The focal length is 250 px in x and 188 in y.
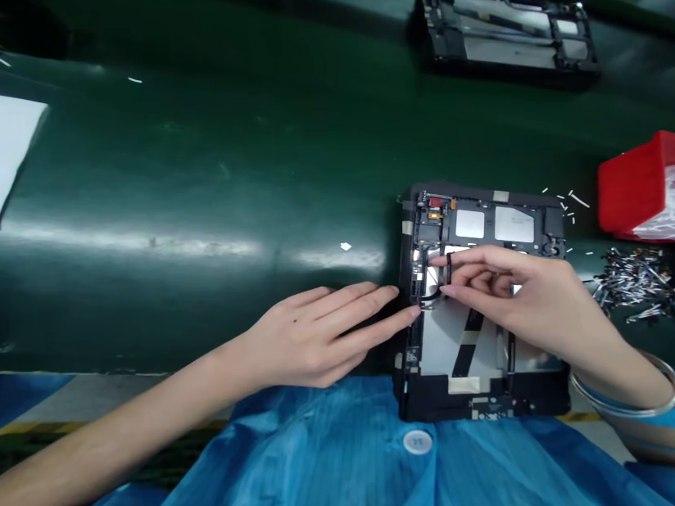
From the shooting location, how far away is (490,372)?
7.67 inches

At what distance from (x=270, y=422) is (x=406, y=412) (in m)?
0.125

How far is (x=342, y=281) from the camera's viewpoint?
25.5 cm

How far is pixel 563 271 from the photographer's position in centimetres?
12.8

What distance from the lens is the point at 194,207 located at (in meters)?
0.265

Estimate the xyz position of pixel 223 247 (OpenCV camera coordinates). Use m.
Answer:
(-0.102, -0.008, 0.257)

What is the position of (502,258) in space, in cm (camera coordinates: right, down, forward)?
(10.5, 0.4, 14.8)

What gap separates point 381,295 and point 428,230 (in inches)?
3.28

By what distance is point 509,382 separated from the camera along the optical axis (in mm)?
188

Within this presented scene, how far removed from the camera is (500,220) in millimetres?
208

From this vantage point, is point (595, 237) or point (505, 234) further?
point (595, 237)

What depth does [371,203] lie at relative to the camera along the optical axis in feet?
0.865

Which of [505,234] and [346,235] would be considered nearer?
[505,234]

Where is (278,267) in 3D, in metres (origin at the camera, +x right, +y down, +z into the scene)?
(-0.053, 0.018, 0.253)

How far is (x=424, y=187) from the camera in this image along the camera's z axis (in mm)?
212

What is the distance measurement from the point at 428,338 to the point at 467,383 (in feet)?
0.192

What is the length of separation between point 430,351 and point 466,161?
0.269m

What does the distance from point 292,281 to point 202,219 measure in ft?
0.371

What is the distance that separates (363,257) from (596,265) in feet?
0.950

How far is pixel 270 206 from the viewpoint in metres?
0.264

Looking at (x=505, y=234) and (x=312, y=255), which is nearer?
(x=505, y=234)
